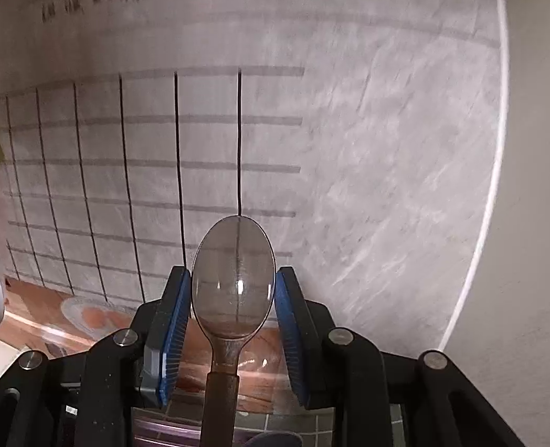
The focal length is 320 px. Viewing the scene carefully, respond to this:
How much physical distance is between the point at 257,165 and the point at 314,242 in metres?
0.07

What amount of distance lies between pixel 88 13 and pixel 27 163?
13.6 cm

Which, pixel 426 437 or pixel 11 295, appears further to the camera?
pixel 11 295

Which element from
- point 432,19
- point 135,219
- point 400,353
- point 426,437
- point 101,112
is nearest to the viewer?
point 426,437

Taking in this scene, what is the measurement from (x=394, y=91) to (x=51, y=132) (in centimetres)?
24.8

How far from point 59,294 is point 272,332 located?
0.21 metres

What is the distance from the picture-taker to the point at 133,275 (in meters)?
0.24

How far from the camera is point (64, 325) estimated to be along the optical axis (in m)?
0.28

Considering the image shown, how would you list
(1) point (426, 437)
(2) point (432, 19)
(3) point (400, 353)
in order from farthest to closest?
(3) point (400, 353)
(2) point (432, 19)
(1) point (426, 437)

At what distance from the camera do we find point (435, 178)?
0.650ft

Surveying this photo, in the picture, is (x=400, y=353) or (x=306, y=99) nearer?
(x=306, y=99)

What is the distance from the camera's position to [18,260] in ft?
0.83

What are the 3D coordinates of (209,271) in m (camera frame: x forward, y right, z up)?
(0.125, -0.026, -0.019)

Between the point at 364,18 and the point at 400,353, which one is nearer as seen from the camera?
the point at 364,18

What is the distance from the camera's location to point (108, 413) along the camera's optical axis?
5.2 cm

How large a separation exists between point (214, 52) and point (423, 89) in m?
0.13

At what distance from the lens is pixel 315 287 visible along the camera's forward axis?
236mm

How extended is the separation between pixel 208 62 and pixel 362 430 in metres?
0.19

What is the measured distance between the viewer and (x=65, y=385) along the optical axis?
60 millimetres

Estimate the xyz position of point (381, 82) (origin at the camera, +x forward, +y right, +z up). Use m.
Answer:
(0.176, 0.067, 0.083)

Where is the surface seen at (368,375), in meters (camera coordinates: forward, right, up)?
(0.069, 0.023, -0.036)

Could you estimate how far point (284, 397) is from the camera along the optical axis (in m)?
0.27

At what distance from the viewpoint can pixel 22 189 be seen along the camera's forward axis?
0.722ft
